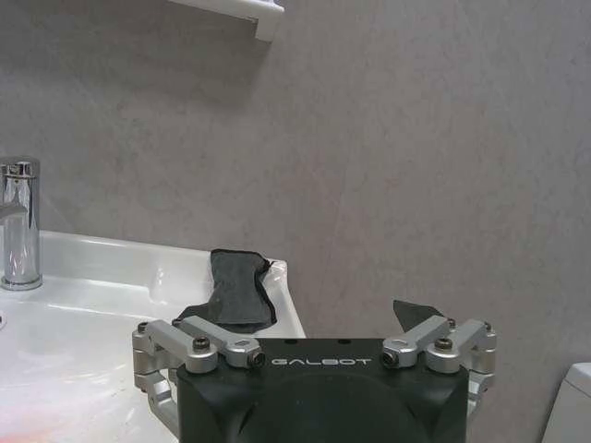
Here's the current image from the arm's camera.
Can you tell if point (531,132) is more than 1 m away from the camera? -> No.
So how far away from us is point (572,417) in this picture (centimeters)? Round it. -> 75 cm.
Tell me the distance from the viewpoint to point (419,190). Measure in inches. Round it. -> 26 in.
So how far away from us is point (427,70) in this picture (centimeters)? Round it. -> 62 cm.
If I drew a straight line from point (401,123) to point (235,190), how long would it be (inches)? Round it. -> 12 in.
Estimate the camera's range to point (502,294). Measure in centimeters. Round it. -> 73 cm.
